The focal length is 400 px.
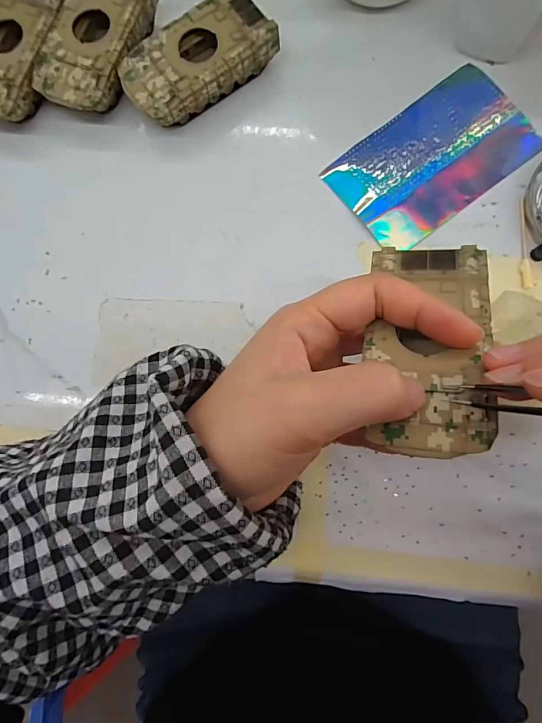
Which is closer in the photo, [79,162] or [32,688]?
[32,688]

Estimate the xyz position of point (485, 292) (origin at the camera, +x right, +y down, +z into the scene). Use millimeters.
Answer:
(91, -29, 169)

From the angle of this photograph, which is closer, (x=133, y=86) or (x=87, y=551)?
(x=87, y=551)

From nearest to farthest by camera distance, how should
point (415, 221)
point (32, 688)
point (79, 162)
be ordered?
point (32, 688)
point (415, 221)
point (79, 162)

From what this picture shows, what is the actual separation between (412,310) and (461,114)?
0.180 m

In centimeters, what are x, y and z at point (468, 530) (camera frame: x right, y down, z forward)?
(11.0, 9.4, 21.8)

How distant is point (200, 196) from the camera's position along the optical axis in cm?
26.4

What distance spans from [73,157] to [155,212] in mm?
71

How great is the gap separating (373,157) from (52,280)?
0.724 feet

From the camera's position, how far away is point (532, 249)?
0.788ft

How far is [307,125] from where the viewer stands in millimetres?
267

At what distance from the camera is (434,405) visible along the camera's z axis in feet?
0.489

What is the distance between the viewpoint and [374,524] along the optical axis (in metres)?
0.222

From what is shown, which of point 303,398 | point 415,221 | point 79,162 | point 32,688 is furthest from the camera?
point 79,162

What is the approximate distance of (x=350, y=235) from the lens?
252 millimetres

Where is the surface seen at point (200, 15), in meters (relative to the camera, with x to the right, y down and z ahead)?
(-0.044, -0.216, 0.258)

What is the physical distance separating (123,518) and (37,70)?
284mm

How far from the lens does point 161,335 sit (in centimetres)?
25.1

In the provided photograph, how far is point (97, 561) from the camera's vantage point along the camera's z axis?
139mm

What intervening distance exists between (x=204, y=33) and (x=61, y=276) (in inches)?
7.02

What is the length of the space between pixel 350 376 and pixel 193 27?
0.261 meters

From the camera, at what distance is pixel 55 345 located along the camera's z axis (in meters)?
0.256

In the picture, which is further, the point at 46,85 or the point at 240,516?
the point at 46,85
